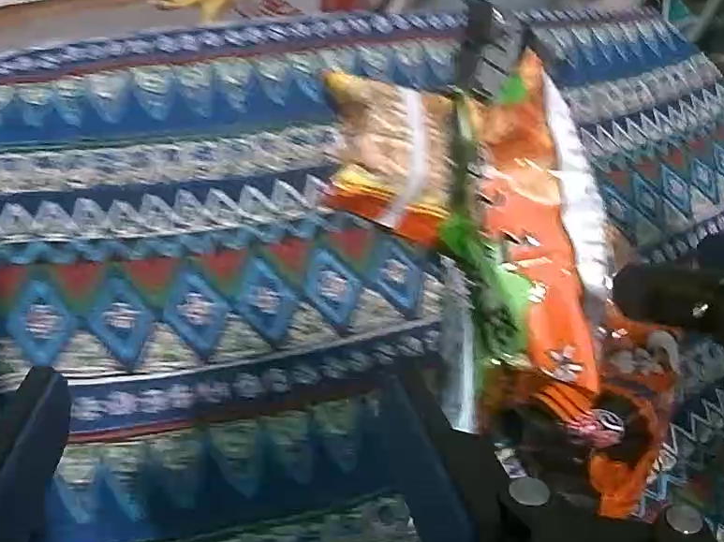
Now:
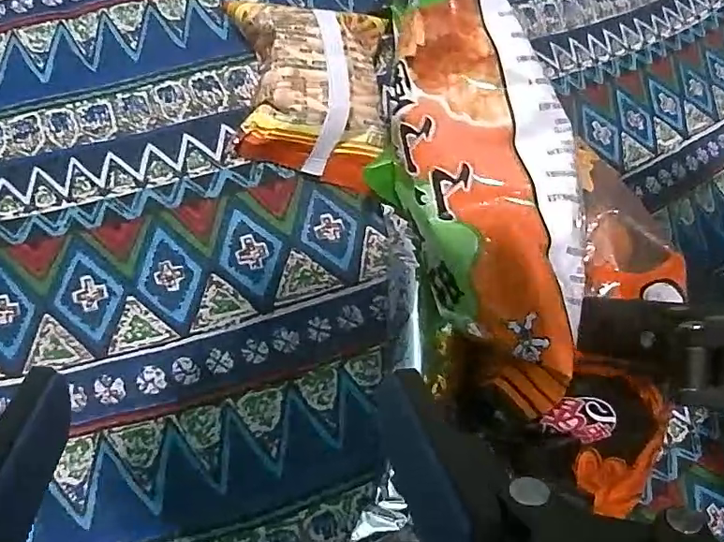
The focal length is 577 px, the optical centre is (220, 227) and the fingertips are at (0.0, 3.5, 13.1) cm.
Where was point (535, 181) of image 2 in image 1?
[575, 247]
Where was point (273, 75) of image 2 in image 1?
[365, 140]
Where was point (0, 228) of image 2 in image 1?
[118, 244]
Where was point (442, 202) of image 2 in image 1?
[506, 258]
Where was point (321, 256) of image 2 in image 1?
[389, 295]
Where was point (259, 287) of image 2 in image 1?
[339, 316]
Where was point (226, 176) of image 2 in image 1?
[314, 221]
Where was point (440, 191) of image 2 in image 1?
[505, 249]
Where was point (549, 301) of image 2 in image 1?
[582, 338]
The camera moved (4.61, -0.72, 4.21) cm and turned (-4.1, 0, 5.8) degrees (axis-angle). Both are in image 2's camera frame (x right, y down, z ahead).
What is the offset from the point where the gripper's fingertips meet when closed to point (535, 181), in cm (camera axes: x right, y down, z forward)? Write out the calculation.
Same point in image 1: (575, 247)
Lens distortion: too large to triangulate
Depth by eye ~ 16.2 cm
Right of the camera ~ 9.9 cm
Down from the camera ~ -1.4 cm
Offset = (right, down, depth) - fingertips = (9.9, -1.4, 16.2) - (0.0, 3.5, 13.1) = (9.9, -4.9, 3.1) cm
Is that point where the fingertips would close? no
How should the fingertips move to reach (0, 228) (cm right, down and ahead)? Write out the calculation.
Same point in image 1: (118, 244)
Lens distortion: too large to triangulate
Depth by eye ~ 23.9 cm
Right of the camera ~ -9.6 cm
Down from the camera ~ 0.1 cm
Offset = (right, down, depth) - fingertips = (-9.6, 0.1, 23.9) - (0.0, 3.5, 13.1) = (-9.6, -3.4, 10.8) cm
Is that point where the fingertips would close? no
